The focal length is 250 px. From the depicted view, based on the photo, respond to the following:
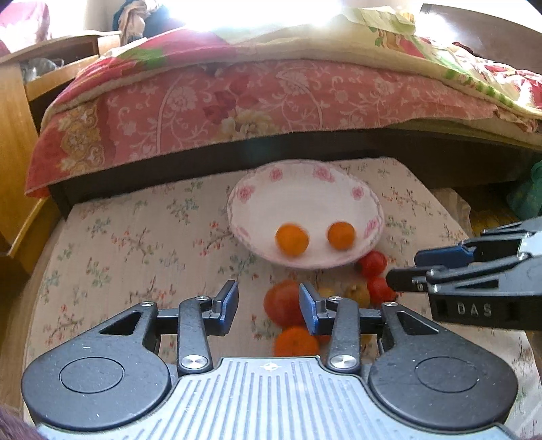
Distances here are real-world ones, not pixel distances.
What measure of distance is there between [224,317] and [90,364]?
61mm

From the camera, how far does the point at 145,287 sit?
0.243 meters

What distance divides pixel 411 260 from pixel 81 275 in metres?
0.402

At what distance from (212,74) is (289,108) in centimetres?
12.4

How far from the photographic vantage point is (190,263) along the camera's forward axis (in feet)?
0.882

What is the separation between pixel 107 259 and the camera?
0.264 m

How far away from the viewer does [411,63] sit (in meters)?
0.337

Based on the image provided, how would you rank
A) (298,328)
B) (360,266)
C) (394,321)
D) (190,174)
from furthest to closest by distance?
(190,174) → (360,266) → (298,328) → (394,321)

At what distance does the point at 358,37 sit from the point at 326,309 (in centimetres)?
53.7

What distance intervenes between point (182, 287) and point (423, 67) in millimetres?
541

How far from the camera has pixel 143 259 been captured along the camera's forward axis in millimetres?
269

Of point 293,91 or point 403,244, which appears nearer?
point 403,244

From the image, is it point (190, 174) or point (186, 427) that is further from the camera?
point (190, 174)

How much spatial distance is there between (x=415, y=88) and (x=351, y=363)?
0.490m

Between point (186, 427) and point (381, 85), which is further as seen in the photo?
point (381, 85)

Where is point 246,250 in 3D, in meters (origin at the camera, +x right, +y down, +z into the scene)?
(-0.028, 0.024, 0.284)

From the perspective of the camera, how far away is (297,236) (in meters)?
0.256

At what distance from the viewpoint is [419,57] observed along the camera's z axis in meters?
0.331

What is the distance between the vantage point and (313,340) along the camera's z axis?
18.6 centimetres

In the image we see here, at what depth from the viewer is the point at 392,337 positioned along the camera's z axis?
7.0 centimetres

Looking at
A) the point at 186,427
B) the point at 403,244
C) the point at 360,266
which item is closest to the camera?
the point at 186,427

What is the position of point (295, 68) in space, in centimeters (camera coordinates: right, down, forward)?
(3.8, -24.2, 32.6)

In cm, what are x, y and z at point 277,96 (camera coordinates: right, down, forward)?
(1.0, -19.4, 33.7)
